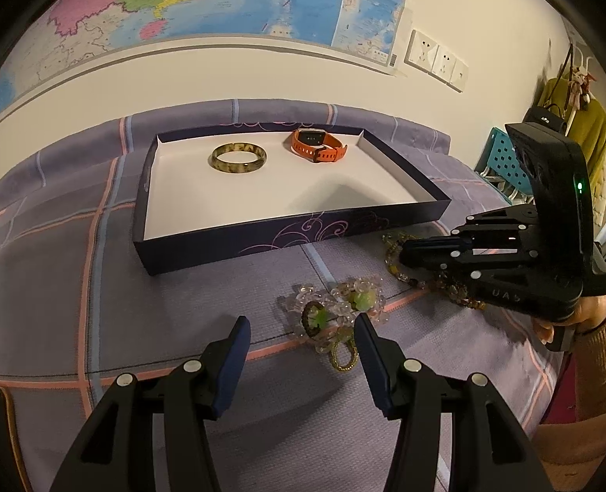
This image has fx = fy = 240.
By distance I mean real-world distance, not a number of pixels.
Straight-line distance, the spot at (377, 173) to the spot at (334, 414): 27.9 cm.
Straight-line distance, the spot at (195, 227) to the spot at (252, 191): 6.7 cm.
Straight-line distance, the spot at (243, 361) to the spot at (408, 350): 10.5 cm.
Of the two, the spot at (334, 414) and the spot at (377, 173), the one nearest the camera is the spot at (334, 414).
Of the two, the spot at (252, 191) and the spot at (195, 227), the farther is the spot at (252, 191).
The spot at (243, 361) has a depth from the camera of 9.7 cm.
